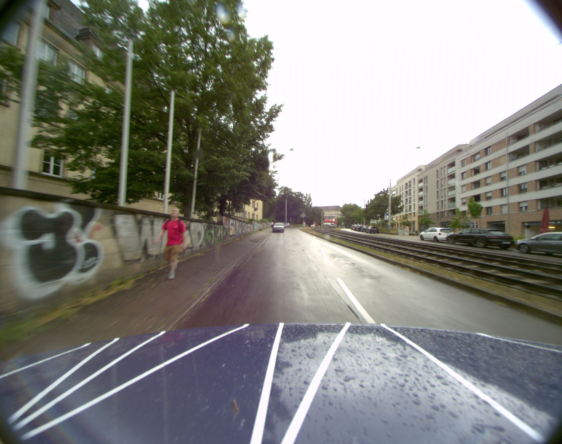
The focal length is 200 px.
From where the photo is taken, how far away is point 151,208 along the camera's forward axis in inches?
899

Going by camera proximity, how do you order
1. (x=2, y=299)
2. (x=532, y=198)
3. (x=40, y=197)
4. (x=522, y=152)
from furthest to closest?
(x=522, y=152)
(x=532, y=198)
(x=40, y=197)
(x=2, y=299)

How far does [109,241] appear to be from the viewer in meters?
4.04

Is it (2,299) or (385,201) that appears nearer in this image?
(2,299)

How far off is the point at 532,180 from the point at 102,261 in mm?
49107

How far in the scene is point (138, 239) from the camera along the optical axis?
4.91 meters

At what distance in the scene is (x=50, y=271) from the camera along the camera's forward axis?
9.92ft

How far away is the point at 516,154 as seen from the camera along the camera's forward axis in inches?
1317

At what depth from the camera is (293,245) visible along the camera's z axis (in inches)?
583

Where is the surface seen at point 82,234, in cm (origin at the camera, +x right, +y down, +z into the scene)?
(-353, 18, 348)

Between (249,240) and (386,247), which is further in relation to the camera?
(249,240)

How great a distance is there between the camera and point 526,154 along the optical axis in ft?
101

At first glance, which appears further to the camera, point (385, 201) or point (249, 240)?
point (385, 201)

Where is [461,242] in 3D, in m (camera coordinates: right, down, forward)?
(15.82, 1.63, 17.41)

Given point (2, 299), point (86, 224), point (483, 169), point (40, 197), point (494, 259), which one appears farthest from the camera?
point (483, 169)

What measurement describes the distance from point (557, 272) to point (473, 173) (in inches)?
1857

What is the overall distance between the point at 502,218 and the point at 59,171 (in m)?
59.9

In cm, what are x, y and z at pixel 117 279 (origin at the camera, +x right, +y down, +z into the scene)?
(-357, 121, 428)

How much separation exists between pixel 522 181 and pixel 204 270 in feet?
158

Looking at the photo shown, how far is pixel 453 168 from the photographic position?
4916 centimetres

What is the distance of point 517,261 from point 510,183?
123 ft

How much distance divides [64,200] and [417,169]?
84.9m

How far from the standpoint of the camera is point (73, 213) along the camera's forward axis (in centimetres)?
329
